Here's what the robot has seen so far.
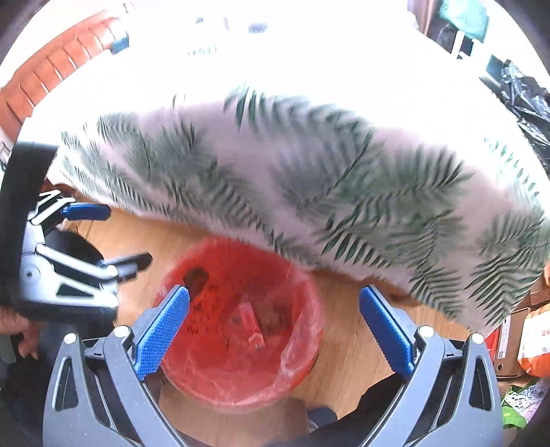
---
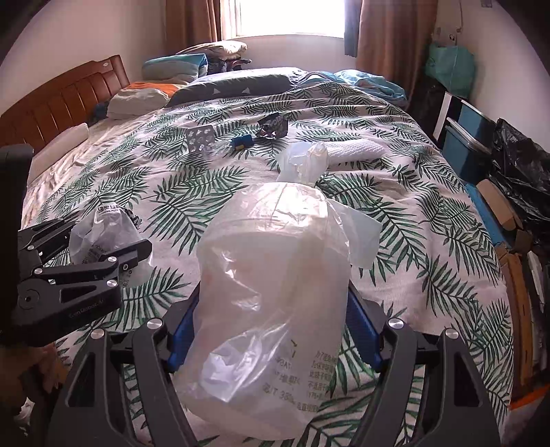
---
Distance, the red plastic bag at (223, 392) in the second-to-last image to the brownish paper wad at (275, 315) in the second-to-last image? Somewhere around 24.0 centimetres.
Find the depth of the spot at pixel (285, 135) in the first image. Roughly 13.4 centimetres from the viewpoint.
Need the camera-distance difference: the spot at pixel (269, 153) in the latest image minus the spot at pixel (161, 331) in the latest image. I'd say 29.7 centimetres.
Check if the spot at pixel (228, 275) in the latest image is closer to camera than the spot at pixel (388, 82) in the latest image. Yes
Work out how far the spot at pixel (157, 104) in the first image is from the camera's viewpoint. Depth: 14.8 centimetres.
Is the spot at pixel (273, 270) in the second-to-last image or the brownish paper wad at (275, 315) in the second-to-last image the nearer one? Should be the spot at pixel (273, 270) in the second-to-last image.
